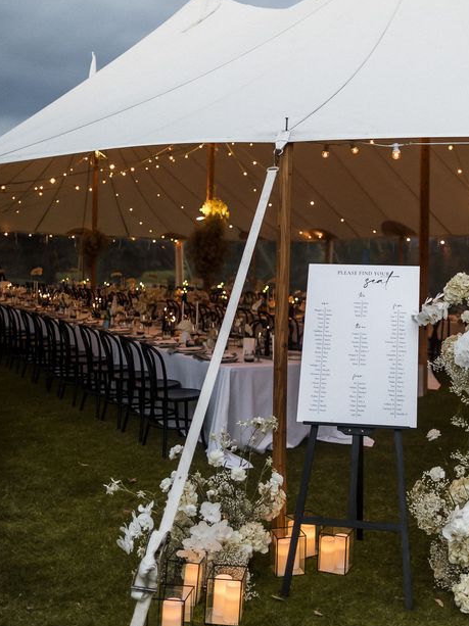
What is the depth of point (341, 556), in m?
4.324
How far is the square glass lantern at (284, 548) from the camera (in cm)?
431.2
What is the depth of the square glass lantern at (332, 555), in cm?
433.2
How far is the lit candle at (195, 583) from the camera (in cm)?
375.6
